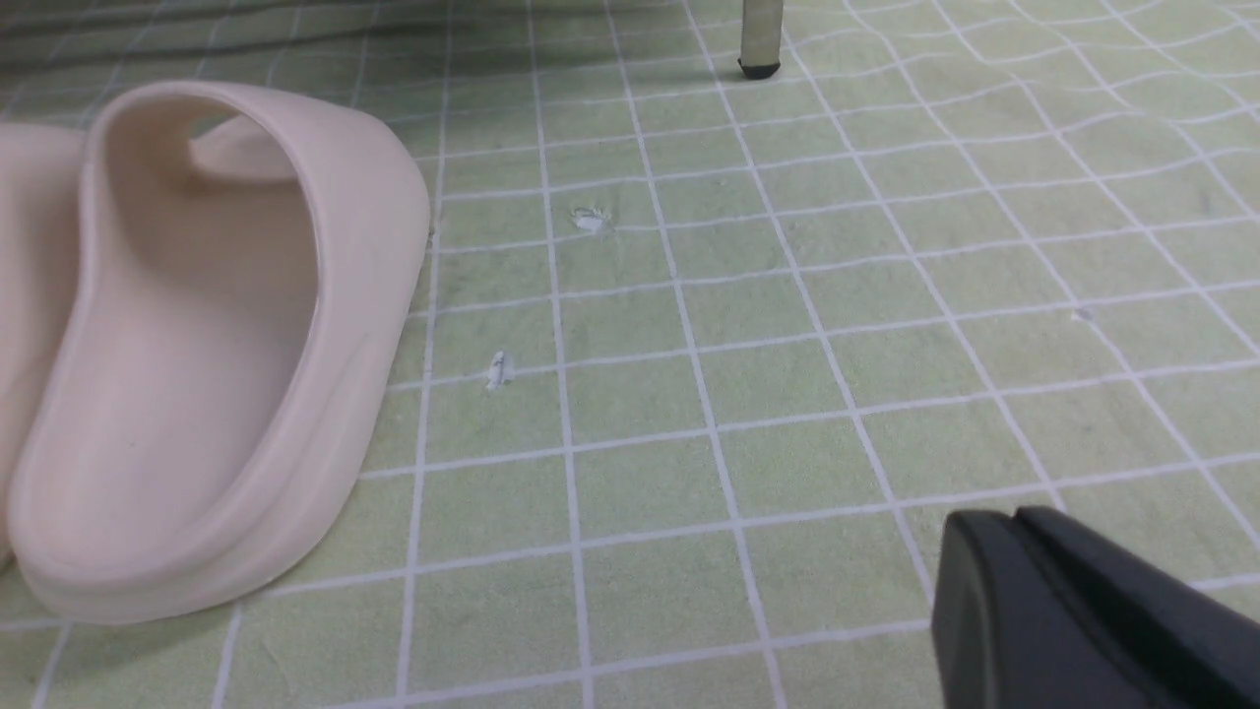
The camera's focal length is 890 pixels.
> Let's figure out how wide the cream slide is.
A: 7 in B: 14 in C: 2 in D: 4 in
D: 4 in
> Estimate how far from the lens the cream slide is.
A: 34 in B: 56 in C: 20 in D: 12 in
D: 12 in
